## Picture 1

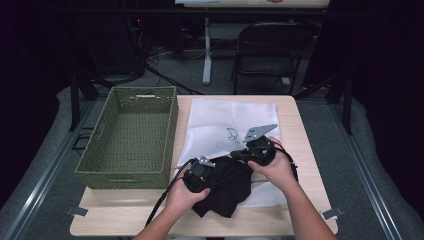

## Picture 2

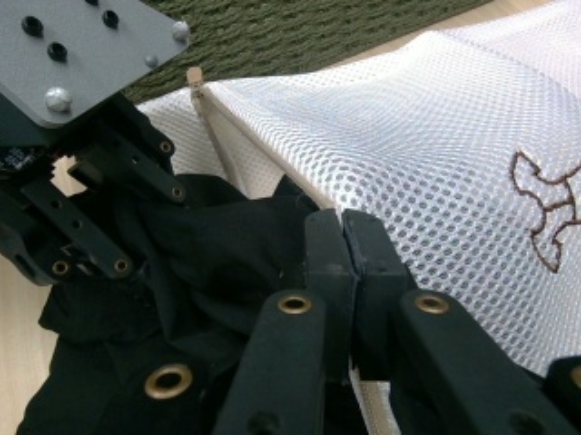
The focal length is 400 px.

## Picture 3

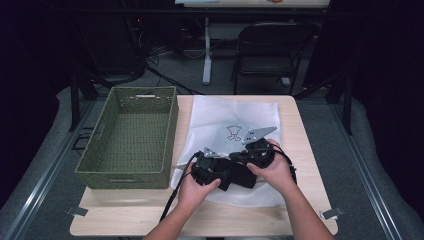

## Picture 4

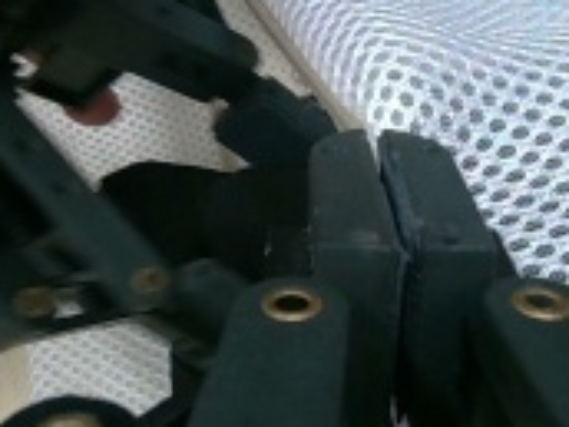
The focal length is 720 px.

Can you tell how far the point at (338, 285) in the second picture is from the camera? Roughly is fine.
8 centimeters.
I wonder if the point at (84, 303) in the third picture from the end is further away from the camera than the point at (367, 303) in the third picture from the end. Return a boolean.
True
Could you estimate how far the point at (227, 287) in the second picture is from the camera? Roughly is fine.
18 centimeters.
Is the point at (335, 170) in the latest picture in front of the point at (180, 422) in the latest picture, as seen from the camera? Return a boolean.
False
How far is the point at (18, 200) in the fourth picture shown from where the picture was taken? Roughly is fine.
13 centimeters.
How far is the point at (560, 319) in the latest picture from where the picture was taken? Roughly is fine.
7 centimeters.
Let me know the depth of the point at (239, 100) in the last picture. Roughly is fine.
18 centimeters.
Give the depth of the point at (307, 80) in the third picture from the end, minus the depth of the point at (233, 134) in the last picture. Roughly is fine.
7 centimeters.
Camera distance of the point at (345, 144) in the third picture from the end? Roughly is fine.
17 centimeters.
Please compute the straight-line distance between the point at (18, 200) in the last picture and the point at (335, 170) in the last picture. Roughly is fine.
6 centimeters.
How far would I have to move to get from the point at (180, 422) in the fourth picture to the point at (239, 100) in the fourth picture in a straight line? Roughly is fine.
12 centimeters.
